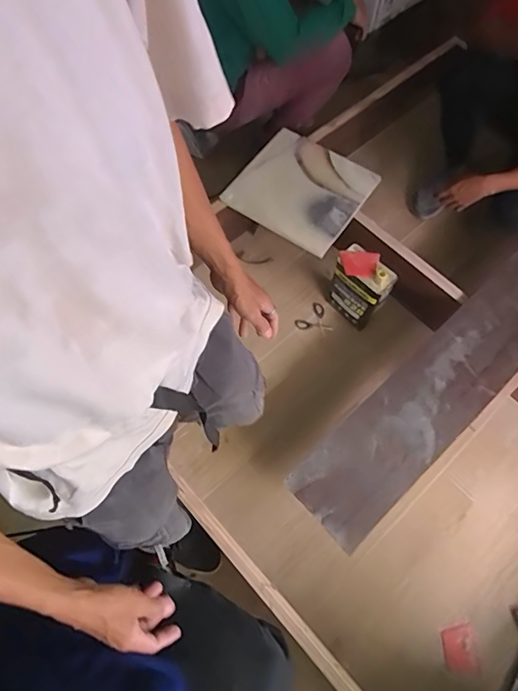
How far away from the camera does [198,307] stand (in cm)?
54.9

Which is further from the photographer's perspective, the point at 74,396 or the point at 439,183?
the point at 439,183

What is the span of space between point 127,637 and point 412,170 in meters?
1.824

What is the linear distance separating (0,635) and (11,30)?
25.24 inches

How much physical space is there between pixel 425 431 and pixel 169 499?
76.8 centimetres

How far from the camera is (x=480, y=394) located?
3.979 feet

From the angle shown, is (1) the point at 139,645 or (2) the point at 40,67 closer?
(2) the point at 40,67

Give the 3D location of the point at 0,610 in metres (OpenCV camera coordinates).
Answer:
(-0.320, 0.329, 0.575)

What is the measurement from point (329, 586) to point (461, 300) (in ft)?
2.925

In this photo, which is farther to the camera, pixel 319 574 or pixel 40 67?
pixel 319 574

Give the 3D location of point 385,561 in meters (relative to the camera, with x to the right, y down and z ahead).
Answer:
(0.348, 0.595, 1.277)

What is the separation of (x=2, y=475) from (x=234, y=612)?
580 millimetres

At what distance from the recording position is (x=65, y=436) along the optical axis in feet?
1.289

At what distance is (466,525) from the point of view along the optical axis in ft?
4.365

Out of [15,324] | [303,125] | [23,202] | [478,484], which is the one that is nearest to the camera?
[23,202]

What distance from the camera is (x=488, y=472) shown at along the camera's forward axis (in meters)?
1.380

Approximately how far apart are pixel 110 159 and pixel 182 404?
310mm

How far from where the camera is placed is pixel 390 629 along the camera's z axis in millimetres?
1195

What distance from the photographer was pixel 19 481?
0.448 metres

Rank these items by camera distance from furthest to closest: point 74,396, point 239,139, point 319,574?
point 239,139 > point 319,574 > point 74,396

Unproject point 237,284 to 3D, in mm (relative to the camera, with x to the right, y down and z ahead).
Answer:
(-31, -85, 647)

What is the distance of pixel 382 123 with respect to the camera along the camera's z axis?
1.940 m

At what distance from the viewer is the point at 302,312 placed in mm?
1588
